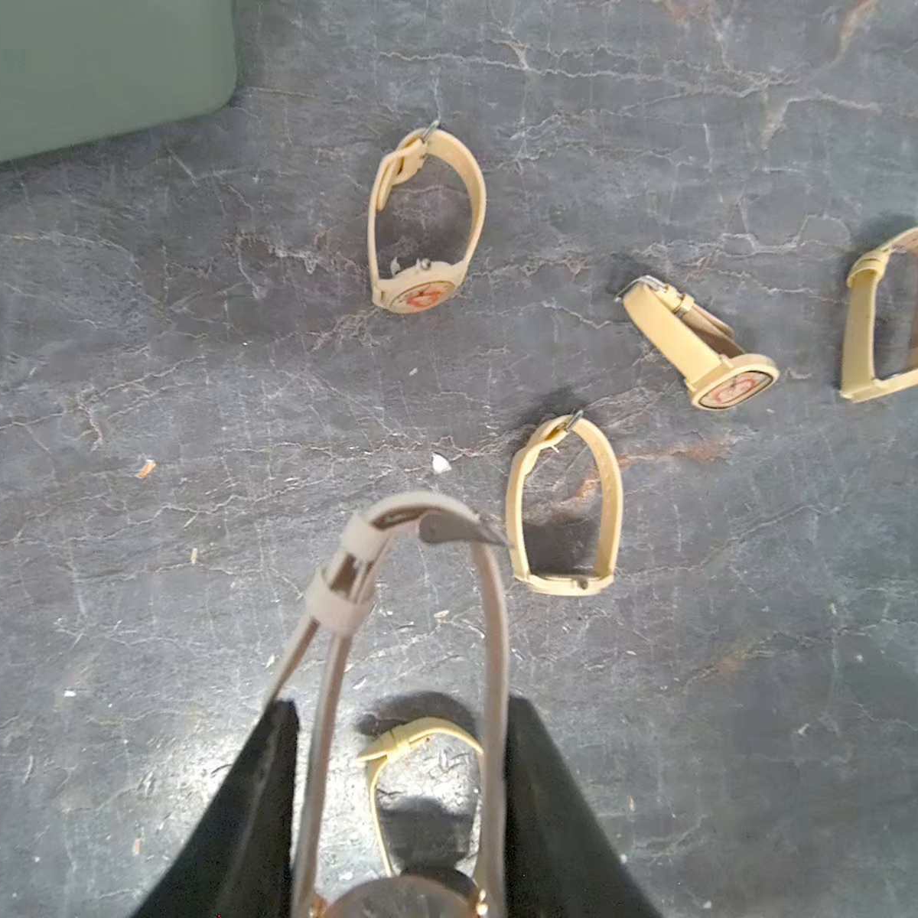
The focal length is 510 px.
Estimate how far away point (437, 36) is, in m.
0.24
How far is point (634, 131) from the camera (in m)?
0.25
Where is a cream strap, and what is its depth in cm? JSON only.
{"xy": [563, 584], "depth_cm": 21.4}
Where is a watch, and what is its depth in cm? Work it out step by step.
Location: (726, 374)
Edges: (620, 293), (751, 397)
Span in the image = √((751 - 620)² + (397 - 293)²) = 167 px
Physical span ≈ 7.9 cm
Distance = focal length × physical span / span in the image = 510 × 7.9 / 167 = 24.1 cm
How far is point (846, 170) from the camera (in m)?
0.28
